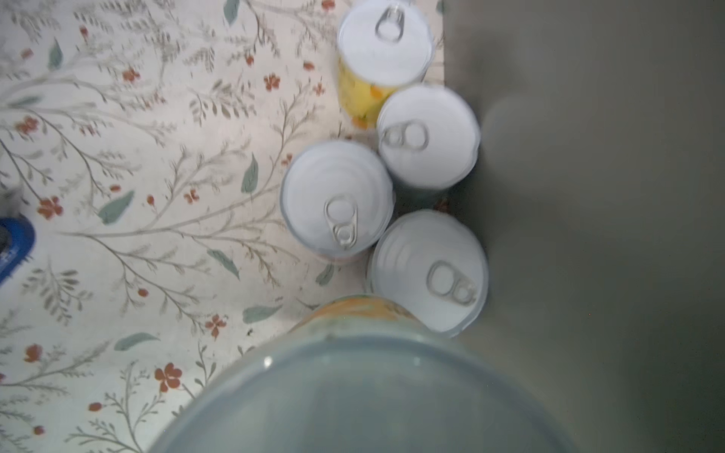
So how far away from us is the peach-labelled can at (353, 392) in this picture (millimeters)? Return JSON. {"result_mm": 67}
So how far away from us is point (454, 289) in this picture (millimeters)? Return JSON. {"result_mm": 160}
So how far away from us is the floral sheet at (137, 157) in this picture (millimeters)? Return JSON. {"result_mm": 222}
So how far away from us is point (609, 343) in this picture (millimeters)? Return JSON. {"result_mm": 92}
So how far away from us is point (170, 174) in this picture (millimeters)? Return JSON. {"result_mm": 221}
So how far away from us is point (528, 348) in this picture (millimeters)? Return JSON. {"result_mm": 130}
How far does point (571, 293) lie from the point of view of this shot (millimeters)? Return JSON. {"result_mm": 107}
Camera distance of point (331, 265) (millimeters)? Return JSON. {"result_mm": 217}
